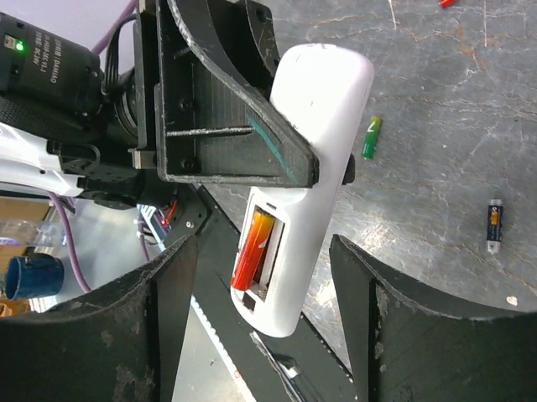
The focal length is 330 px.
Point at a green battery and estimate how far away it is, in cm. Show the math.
Pixel: (371, 136)
Opposite edges: (366, 157), (376, 116)
Size in pixels = √((376 − 366)² + (157 − 116)²) = 42 px
Real size ≈ 4.2 cm
Depth = focal length × real size ÷ size in pixels = 330 × 4.2 ÷ 42 = 33.0 cm
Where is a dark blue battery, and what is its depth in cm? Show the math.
Pixel: (495, 224)
Opposite edges: (492, 254), (496, 199)
Size in pixels = √((496 − 492)² + (254 − 199)²) = 55 px
Real size ≈ 4.4 cm
Depth = focal length × real size ÷ size in pixels = 330 × 4.4 ÷ 55 = 26.4 cm
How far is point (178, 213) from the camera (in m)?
0.494
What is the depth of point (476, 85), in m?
0.283
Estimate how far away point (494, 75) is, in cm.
27.6
